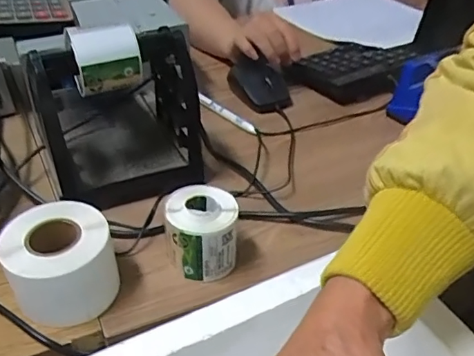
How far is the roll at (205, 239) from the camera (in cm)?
43.1
